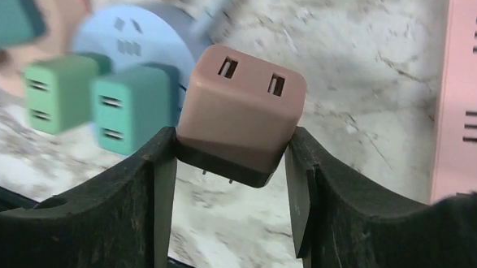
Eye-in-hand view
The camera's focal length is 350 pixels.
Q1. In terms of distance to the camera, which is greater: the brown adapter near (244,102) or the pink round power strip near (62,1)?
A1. The pink round power strip

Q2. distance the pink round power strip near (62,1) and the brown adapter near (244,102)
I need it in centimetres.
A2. Approximately 19.1 cm

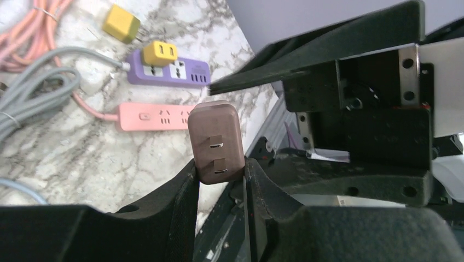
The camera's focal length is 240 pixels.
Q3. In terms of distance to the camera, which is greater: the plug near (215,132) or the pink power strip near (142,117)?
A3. The pink power strip

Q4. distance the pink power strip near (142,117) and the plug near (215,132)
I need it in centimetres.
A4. Approximately 28.3 cm

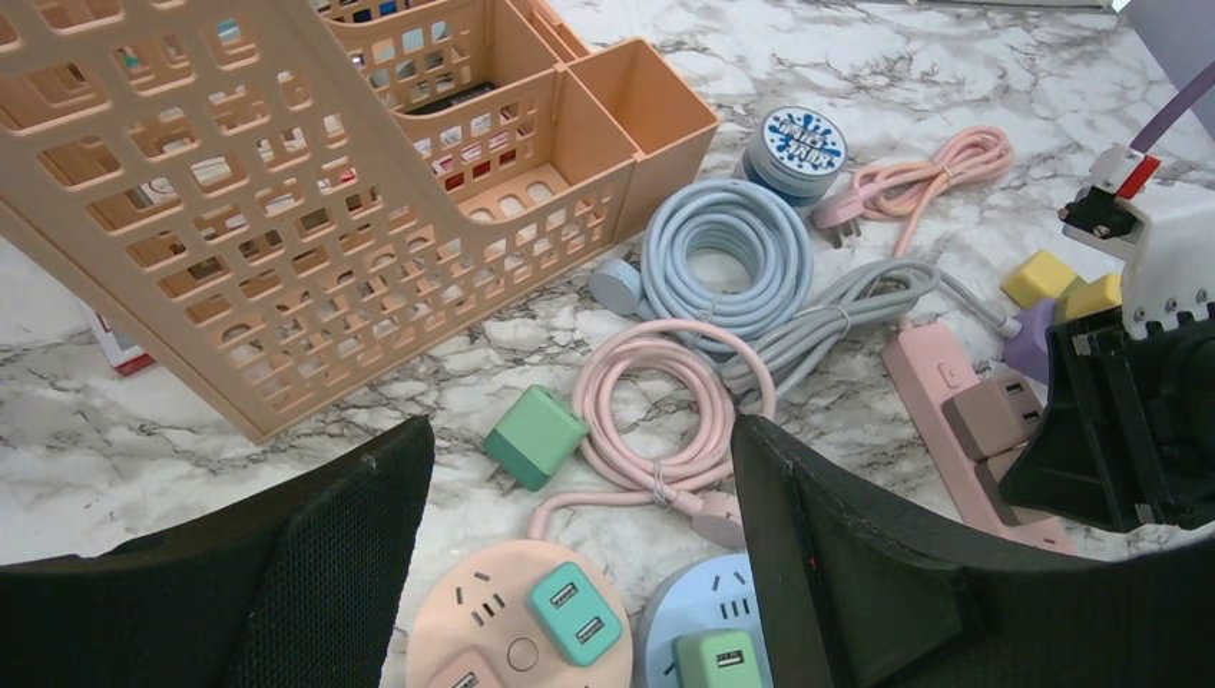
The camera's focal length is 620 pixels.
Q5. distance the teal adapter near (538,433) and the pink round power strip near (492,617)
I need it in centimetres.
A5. Approximately 9.3 cm

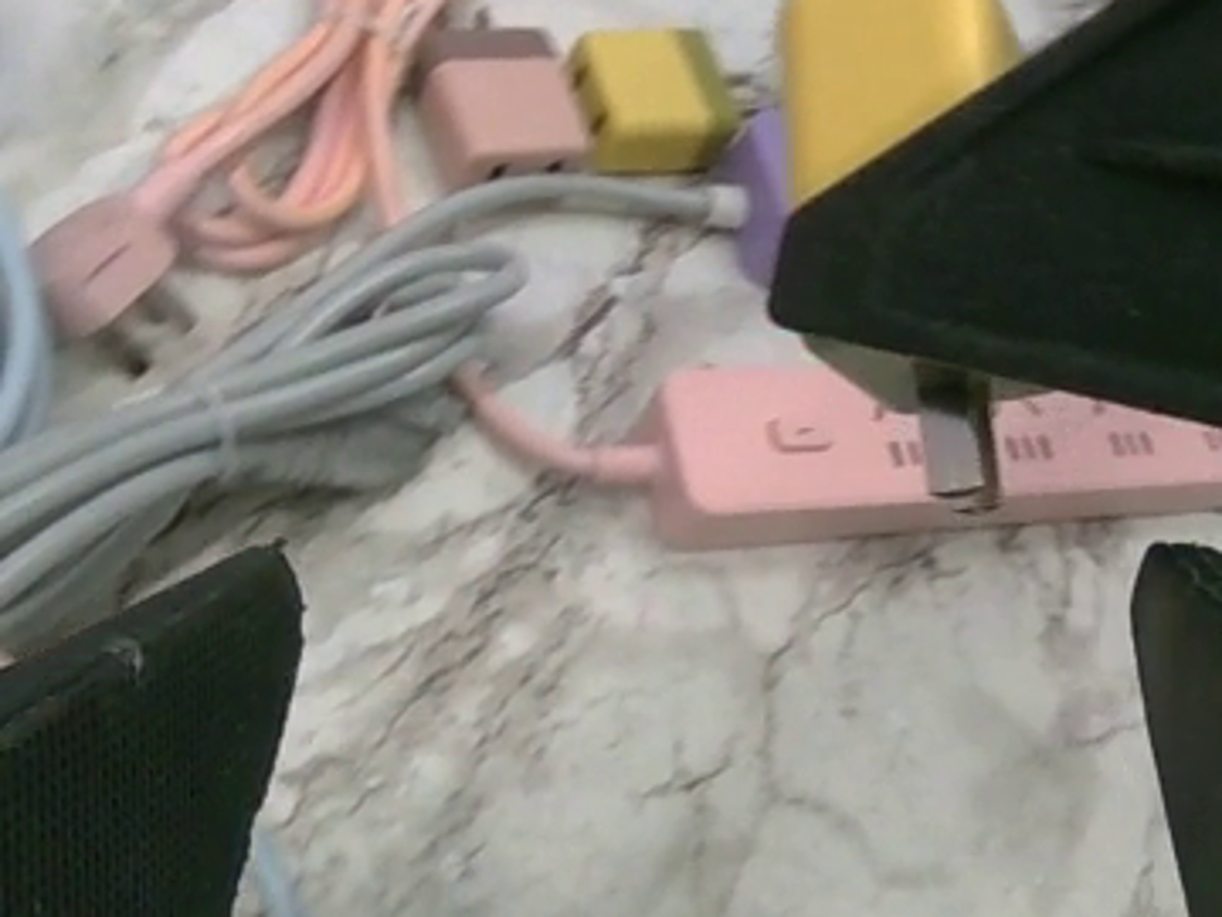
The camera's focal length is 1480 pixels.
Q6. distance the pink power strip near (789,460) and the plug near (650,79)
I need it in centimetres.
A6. Approximately 13.3 cm

